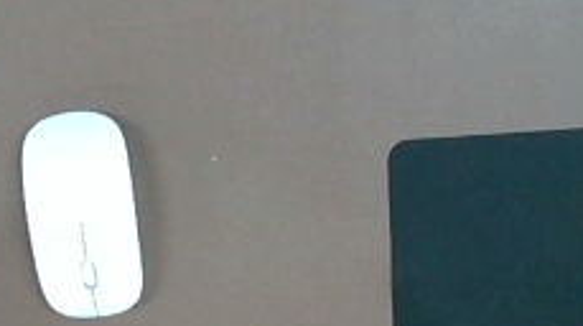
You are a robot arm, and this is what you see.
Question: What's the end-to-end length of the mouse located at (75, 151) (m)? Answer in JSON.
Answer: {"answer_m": 0.111}

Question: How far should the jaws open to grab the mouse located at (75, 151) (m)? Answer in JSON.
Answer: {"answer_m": 0.056}

